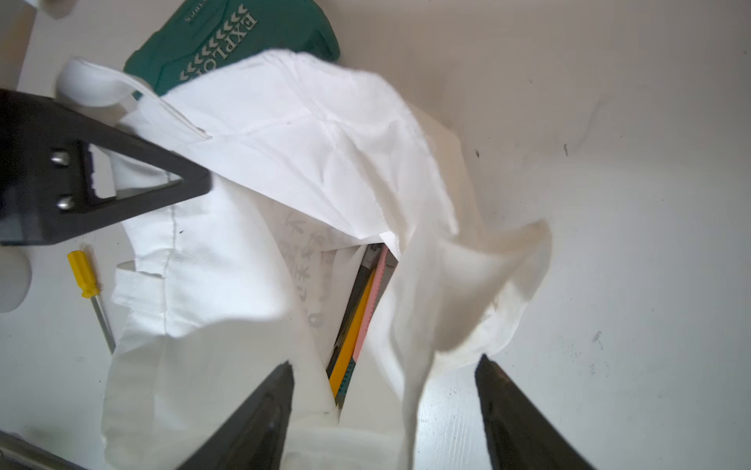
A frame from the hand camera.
[request] Find: distance between gripper tips and the dark green case @ column 227, row 36. Reply in plain English.
[reply] The dark green case @ column 227, row 36 lies roughly 42.3 centimeters from the fingertips.
[request] The gripper tips — how far from the yellow art knife @ column 353, row 329? Reply in plain English.
[reply] The yellow art knife @ column 353, row 329 is located 22.9 centimeters from the end effector's fingertips.
